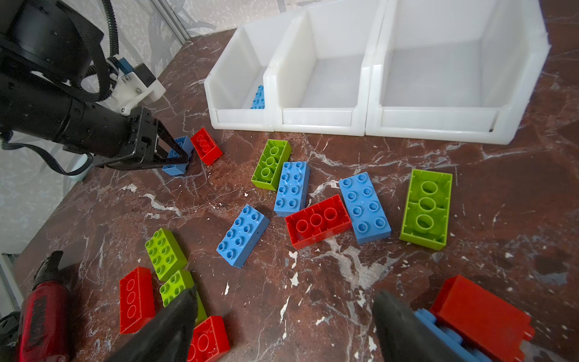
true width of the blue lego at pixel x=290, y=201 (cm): 3.3
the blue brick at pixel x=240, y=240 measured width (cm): 3.6
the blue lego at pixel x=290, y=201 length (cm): 6.4
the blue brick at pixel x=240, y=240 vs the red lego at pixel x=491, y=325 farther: blue brick
